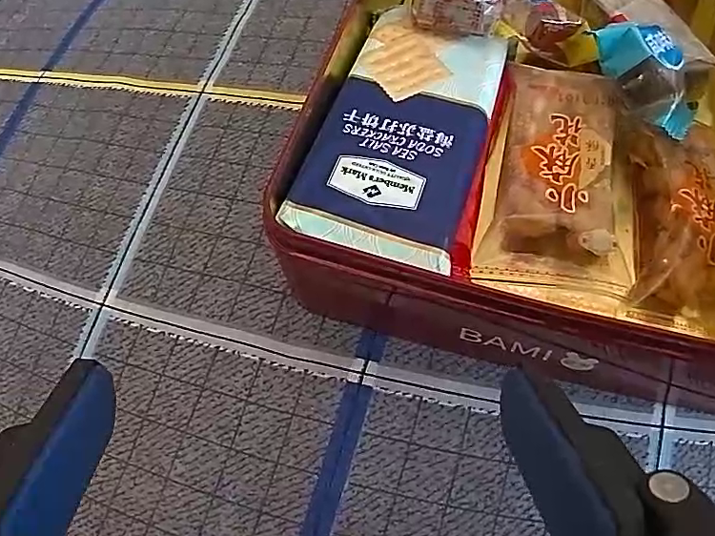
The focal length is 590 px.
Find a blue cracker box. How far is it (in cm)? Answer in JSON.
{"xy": [394, 159], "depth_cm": 19.1}
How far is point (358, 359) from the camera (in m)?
0.19
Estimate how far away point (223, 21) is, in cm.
29.4
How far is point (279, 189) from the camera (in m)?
0.18
